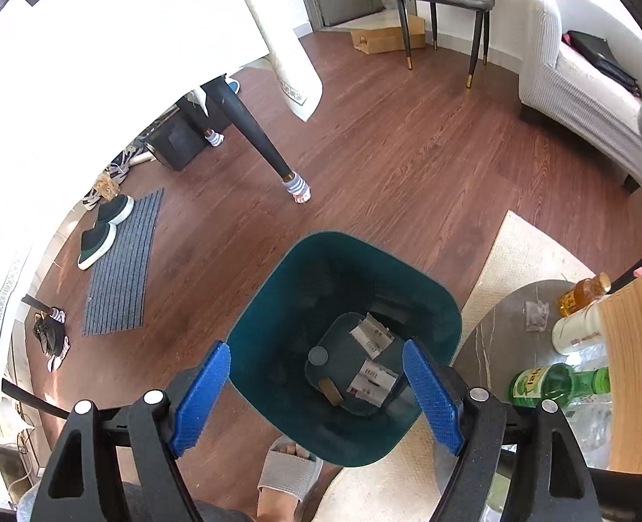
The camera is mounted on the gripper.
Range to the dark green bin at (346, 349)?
20.7 inches.

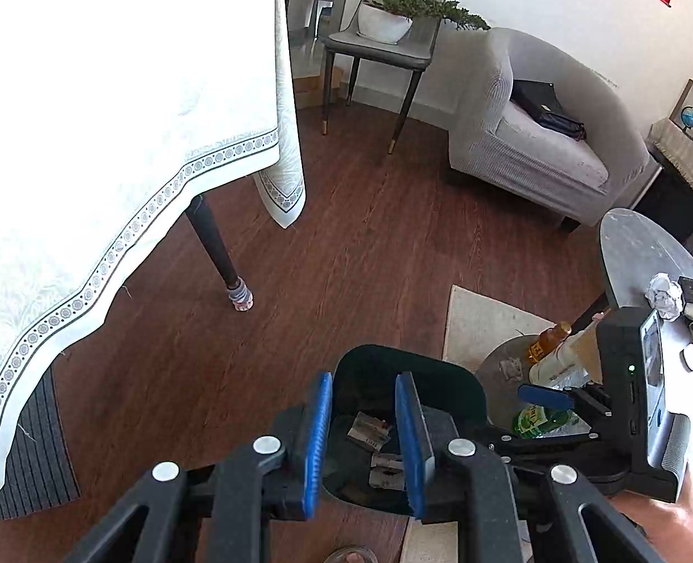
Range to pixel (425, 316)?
33.9 inches.

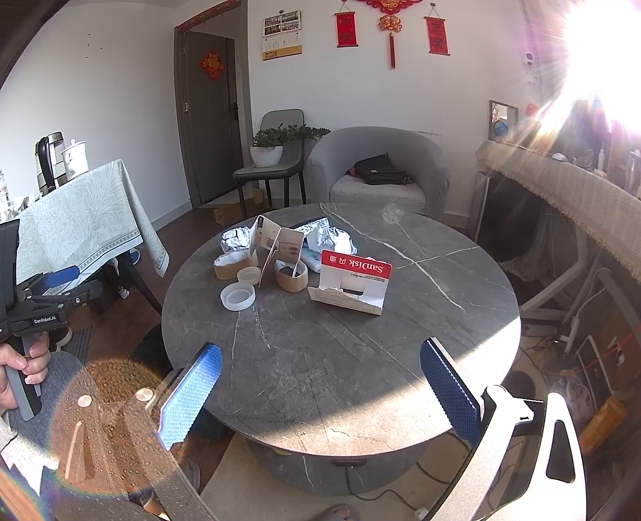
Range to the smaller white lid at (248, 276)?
12.1 inches.

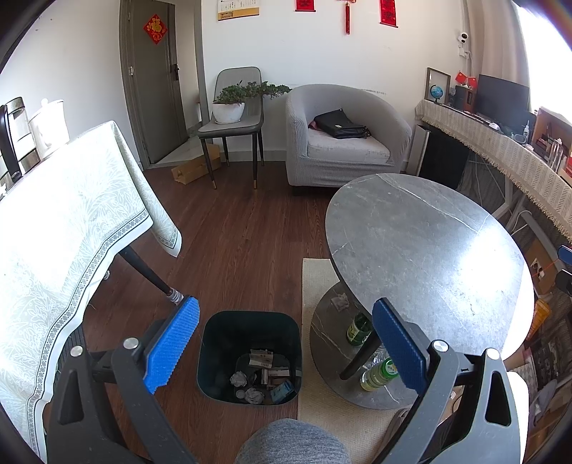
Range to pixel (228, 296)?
33.2 inches.

